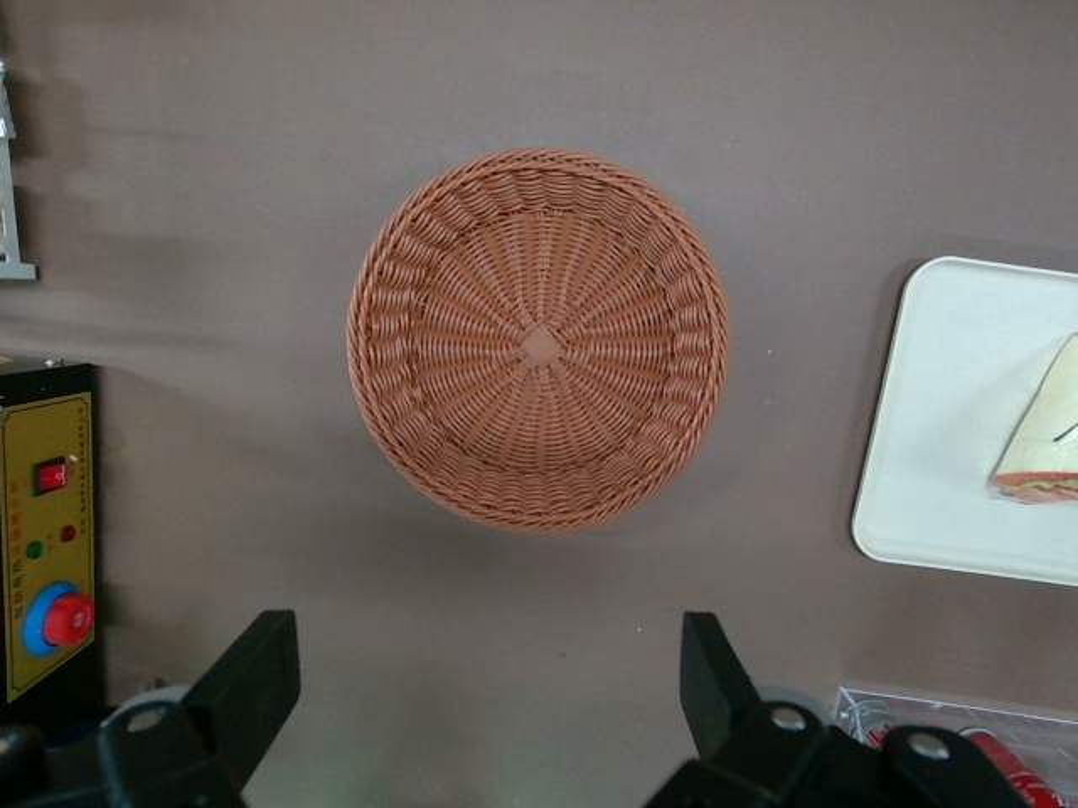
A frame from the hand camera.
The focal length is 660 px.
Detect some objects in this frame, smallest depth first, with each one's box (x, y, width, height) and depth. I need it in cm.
- yellow black control box: [0, 355, 104, 376]; 51.8 cm
- round wicker basket: [347, 148, 381, 384]; 54.3 cm
- white rectangular tray: [852, 258, 226, 328]; 54.9 cm

